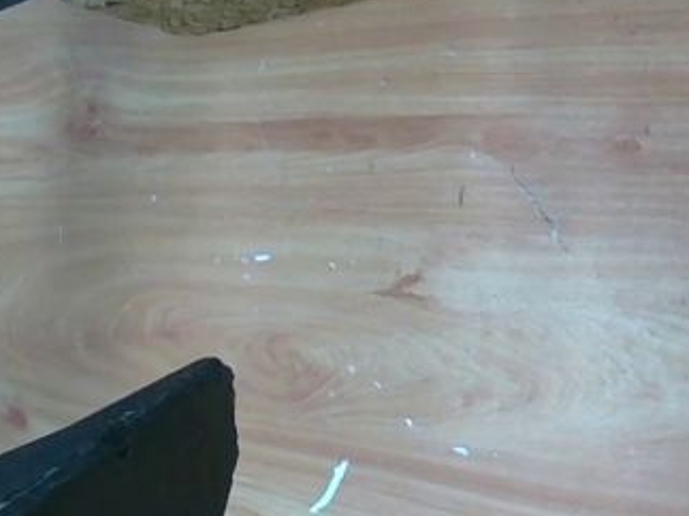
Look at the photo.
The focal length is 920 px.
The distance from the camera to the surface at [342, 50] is 38.8 cm.
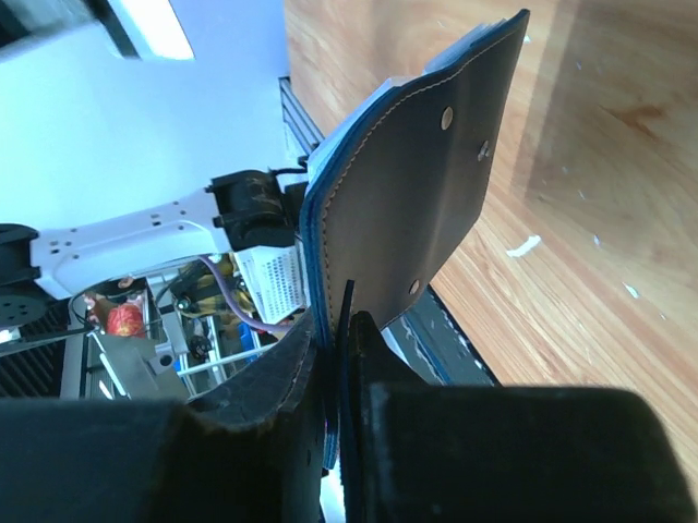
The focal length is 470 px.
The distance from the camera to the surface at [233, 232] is 52.3 cm.
